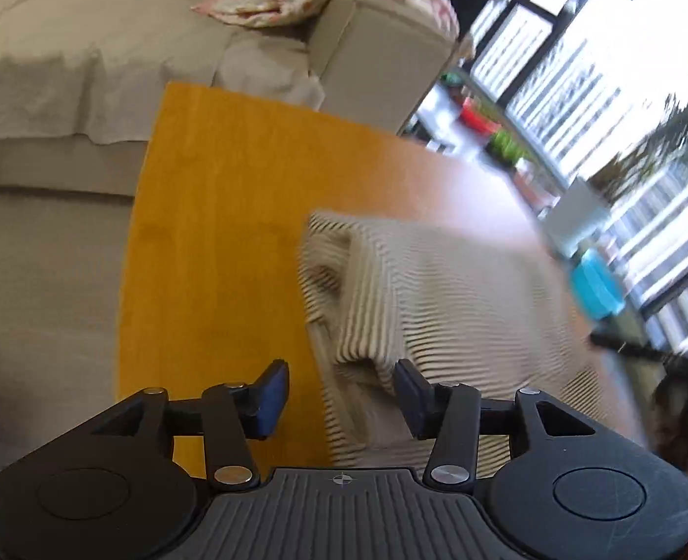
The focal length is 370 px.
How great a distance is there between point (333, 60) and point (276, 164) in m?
0.431

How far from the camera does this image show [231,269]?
0.760 ft

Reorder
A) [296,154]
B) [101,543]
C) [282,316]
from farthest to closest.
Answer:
[296,154] → [282,316] → [101,543]

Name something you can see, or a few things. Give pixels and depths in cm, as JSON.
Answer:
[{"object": "table", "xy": [222, 229], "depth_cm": 24.7}, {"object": "blue container", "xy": [595, 289], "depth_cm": 156.5}]

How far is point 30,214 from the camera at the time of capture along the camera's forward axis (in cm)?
64.7

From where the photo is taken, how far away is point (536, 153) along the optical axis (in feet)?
7.517

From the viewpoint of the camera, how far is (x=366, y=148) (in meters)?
0.404

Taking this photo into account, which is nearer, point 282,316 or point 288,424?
point 288,424

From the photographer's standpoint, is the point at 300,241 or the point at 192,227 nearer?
the point at 192,227

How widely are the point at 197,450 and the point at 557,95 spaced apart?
9.869ft

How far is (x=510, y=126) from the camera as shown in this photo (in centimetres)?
246.5

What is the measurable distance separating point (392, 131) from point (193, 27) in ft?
1.638

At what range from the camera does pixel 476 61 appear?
9.497ft

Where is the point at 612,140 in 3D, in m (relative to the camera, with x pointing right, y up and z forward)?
(1.784, 0.920, 1.828)

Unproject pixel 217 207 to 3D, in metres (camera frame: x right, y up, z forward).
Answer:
(-0.093, 0.053, 0.255)

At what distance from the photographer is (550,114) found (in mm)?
2260

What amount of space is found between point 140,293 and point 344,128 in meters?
0.310

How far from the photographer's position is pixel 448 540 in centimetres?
4.5
